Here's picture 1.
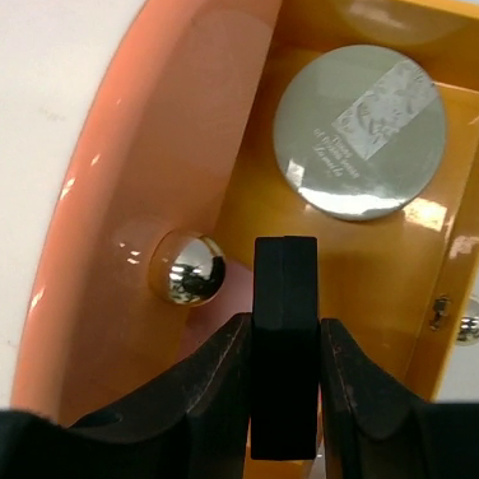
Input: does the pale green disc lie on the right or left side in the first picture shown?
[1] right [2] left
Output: 1
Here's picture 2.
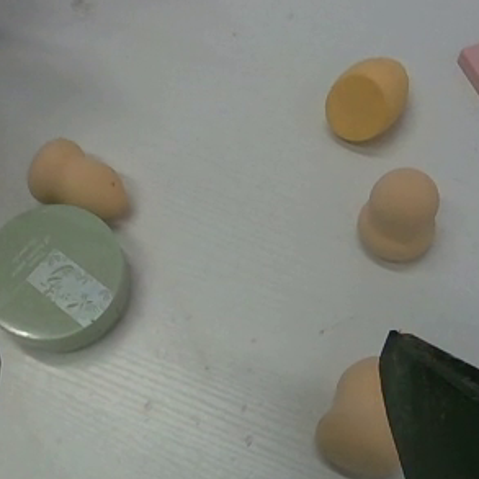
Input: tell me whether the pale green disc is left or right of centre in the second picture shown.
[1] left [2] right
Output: 1
